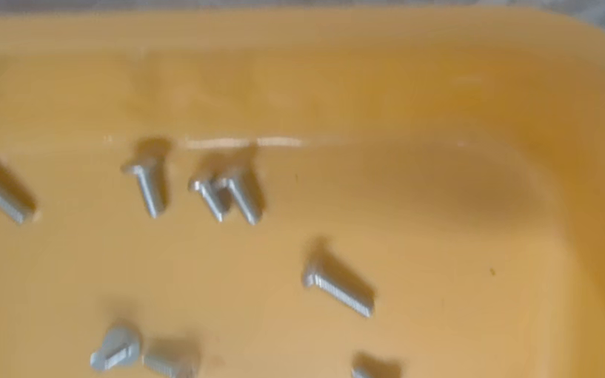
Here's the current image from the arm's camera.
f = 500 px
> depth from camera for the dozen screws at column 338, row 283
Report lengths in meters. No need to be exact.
0.16
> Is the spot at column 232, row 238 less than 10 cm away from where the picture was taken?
no
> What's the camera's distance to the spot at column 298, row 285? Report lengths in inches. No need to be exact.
6
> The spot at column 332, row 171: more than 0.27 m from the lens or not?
no
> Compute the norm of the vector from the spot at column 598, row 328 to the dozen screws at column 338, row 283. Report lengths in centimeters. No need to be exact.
8
